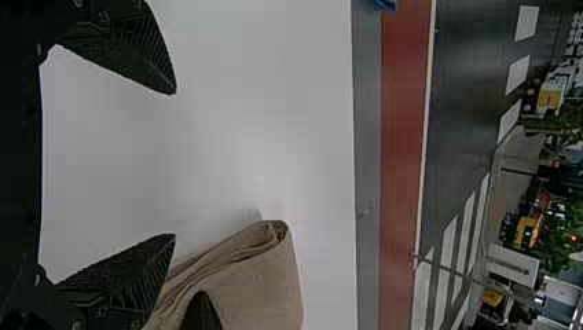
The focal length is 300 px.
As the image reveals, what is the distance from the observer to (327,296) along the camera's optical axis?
0.566 meters

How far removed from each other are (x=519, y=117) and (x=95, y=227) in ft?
29.906

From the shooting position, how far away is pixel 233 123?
1.134 ft

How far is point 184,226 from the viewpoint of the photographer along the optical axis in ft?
1.087

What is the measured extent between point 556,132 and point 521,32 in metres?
2.790

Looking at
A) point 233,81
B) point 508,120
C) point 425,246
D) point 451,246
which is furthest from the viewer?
point 508,120

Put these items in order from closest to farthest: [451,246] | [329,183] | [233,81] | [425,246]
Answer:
[233,81] < [329,183] < [425,246] < [451,246]

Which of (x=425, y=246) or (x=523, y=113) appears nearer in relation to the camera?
(x=425, y=246)

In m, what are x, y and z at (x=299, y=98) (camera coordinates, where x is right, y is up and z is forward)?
(0.010, 0.090, 0.410)

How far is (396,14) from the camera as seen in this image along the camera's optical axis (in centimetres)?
211.0

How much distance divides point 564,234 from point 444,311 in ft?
17.329

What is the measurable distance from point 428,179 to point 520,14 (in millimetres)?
4132

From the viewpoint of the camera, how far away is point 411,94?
256.2 cm

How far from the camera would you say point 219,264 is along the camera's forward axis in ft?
1.205

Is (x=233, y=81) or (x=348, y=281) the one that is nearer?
(x=233, y=81)

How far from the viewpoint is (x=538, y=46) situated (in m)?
7.145

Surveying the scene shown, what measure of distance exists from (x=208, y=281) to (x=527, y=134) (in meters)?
9.237

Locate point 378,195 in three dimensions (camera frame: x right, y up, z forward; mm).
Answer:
(724, -267, 2471)

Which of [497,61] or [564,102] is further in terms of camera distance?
[564,102]

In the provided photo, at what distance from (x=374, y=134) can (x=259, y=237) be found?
77.20 inches

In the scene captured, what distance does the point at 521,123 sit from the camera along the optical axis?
717.8 centimetres

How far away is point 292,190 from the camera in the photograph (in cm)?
44.0

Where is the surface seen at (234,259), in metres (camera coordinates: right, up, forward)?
(-0.072, -0.120, 0.373)
